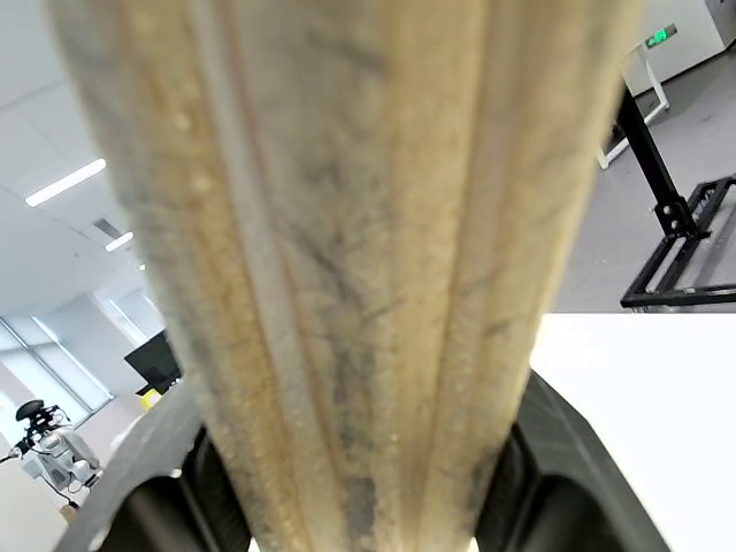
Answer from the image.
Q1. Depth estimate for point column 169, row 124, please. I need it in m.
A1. 0.039

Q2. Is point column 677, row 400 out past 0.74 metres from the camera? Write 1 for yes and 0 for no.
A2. 0

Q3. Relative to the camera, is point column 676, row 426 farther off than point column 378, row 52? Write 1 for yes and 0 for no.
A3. 1

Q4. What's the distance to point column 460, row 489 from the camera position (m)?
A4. 0.061

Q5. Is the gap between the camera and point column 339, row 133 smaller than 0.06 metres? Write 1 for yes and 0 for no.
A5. 1

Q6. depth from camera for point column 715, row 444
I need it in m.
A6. 0.257

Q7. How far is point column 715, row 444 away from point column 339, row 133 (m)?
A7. 0.367

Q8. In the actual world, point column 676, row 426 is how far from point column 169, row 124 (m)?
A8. 0.394

